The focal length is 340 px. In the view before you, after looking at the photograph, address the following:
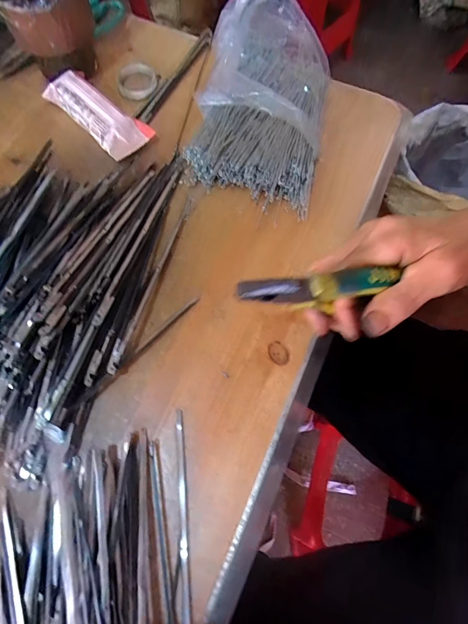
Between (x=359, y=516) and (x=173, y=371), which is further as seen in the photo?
(x=359, y=516)

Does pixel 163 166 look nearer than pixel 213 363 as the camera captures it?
No

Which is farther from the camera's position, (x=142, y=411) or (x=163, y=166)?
(x=163, y=166)

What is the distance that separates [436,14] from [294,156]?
2.04 meters

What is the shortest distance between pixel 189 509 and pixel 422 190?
0.43m

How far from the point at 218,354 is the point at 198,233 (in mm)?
119

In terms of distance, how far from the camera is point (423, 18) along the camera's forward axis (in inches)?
64.99

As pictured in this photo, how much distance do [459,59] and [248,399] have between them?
171.1 cm

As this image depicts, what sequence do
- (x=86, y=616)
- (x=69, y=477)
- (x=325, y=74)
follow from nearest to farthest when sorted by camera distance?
(x=86, y=616) → (x=69, y=477) → (x=325, y=74)

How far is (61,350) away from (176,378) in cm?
9.2

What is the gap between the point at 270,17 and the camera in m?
0.36

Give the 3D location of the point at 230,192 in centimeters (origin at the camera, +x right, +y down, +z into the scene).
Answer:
(-0.4, -12.1, 34.3)

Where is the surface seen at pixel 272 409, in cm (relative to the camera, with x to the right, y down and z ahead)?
(3.1, 7.8, 27.2)

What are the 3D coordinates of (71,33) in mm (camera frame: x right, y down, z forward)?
(-168, -288, 353)

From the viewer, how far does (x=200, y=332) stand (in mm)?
294

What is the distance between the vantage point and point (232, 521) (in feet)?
0.80

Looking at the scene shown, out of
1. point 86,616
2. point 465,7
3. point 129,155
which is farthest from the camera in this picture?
point 465,7

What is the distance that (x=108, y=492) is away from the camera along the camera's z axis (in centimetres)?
24.3

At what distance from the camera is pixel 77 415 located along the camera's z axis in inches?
10.08

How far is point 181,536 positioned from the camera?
238 millimetres

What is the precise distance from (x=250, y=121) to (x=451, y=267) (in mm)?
261

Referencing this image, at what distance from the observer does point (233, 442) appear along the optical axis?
10.39 inches

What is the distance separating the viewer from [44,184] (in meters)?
0.33
